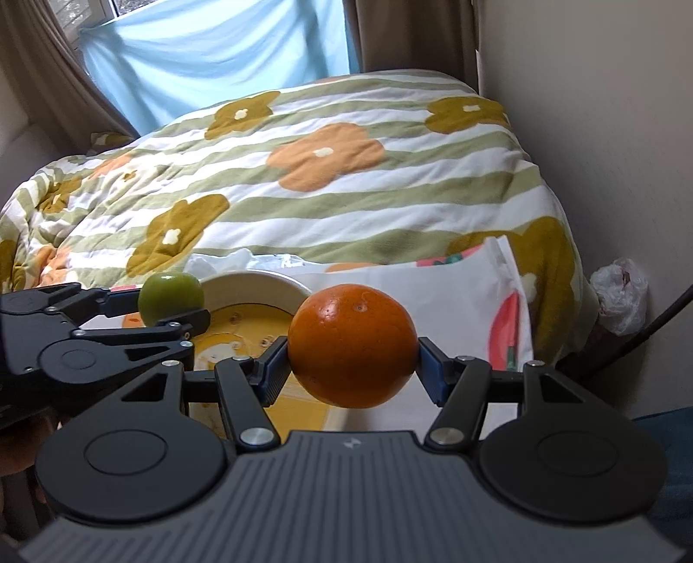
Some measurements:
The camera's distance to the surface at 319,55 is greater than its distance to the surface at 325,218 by 0.610m.
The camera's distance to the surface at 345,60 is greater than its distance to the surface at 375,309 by 1.146m.
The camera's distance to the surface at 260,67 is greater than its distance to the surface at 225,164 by 0.430m.
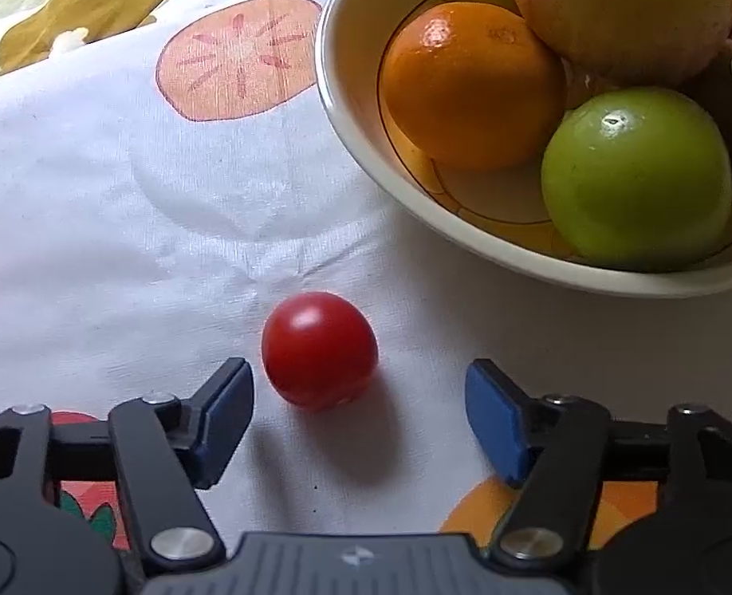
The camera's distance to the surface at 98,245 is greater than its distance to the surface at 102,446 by 0.121m.
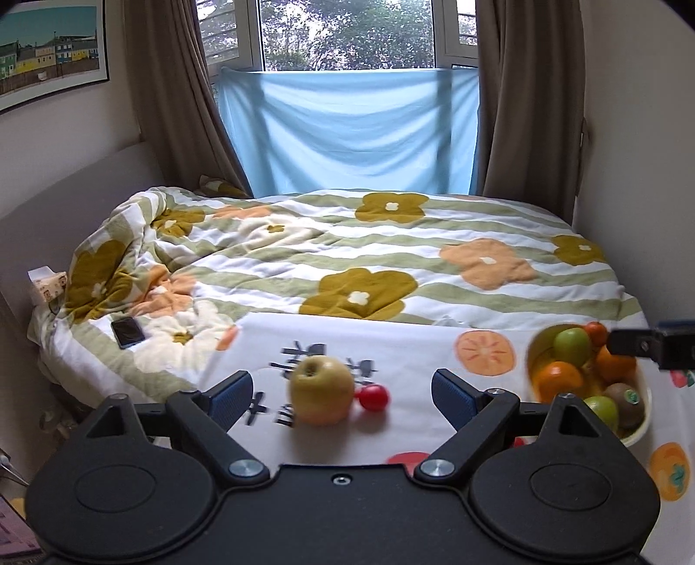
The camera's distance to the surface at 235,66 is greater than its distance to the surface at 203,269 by 0.297m.
